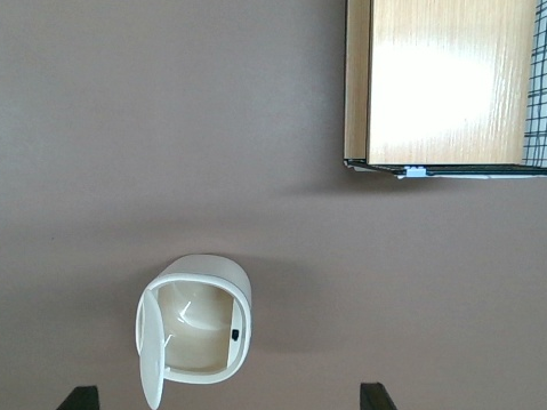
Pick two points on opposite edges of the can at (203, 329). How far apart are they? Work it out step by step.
Real span ≈ 13.8 cm
Edges: (135, 334), (250, 327)
Span in the image = √((250 - 135)² + (334 - 327)²) = 115 px
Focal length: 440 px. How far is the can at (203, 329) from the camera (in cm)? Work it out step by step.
Distance = focal length · real span / span in the image = 440 · 13.8 / 115 = 52.8 cm
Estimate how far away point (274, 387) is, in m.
0.66
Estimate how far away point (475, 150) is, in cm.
43.8
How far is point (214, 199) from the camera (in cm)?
60.7
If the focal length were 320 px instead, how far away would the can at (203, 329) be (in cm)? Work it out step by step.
Distance = focal length · real span / span in the image = 320 · 13.8 / 115 = 38.4 cm
